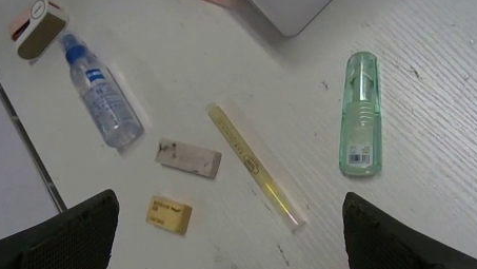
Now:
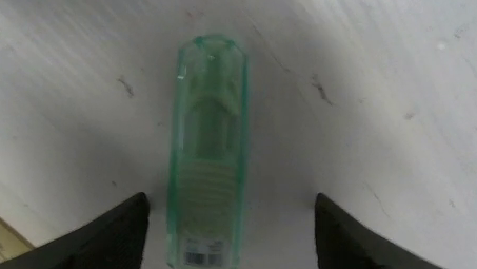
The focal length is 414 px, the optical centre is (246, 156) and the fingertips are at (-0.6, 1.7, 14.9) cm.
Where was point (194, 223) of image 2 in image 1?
[354, 135]
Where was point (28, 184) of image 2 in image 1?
[275, 139]
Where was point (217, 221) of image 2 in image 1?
[366, 133]
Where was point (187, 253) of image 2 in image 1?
[350, 155]
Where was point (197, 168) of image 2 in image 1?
[355, 106]
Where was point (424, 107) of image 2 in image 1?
[473, 72]
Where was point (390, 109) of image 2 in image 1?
[454, 75]
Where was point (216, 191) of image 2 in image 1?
[365, 118]
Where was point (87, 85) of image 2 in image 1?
[308, 88]
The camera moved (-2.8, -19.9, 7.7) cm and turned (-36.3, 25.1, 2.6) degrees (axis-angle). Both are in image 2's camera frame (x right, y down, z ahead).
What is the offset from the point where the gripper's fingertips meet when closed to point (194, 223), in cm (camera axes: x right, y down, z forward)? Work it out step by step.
In image 1: (354, 135)
Lens distortion: small
Corrected for the turn = (354, 135) rotated by (36.3, -25.1, -2.6) degrees = (158, -185)
Disparity in y = -185 − 223 = -408 px
Pixels from centre = -185 − 156 = -341 px
Depth = (focal length × move down − pixels from centre × move ahead) / disparity = (414 × (-19.9) − (-341) × 7.7) / (-408) = (-8238.6 − (-2625.7)) / (-408) = -5612.9 / (-408) = 13.8 cm
Right of the camera = (x − centre x) × depth / focal length = (194 − 246) × 13.8 / 414 = -1.7 cm
Down from the camera = (y − centre y) × depth / focal length = (223 − 156) × 13.8 / 414 = 2.2 cm
From the fingertips = (right, down, depth) − fingertips = (-1.7, 2.2, 13.8) − (-0.6, 1.7, 14.9) = (-1.1, 0.5, -1.1) cm
Would closing now pinch that exact spot? yes
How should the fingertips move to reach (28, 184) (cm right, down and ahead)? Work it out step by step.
In image 1: (275, 139)
Lens distortion: small
Corrected for the turn = (275, 139) rotated by (36.3, -25.1, -2.6) degrees = (49, -194)
Disparity in y = -194 − 184 = -378 px
Pixels from centre = -194 − 156 = -350 px
Depth = (focal length × move down − pixels from centre × move ahead) / disparity = (414 × (-19.9) − (-350) × 7.7) / (-378) = (-8238.6 − (-2695)) / (-378) = -5543.6 / (-378) = 14.7 cm
Right of the camera = (x − centre x) × depth / focal length = (28 − 246) × 14.7 / 414 = -7.7 cm
Down from the camera = (y − centre y) × depth / focal length = (184 − 156) × 14.7 / 414 = 1.0 cm
From the fingertips = (right, down, depth) − fingertips = (-7.7, 1.0, 14.7) − (-0.6, 1.7, 14.9) = (-7.1, -0.7, -0.2) cm
Would closing now pinch that exact spot? no
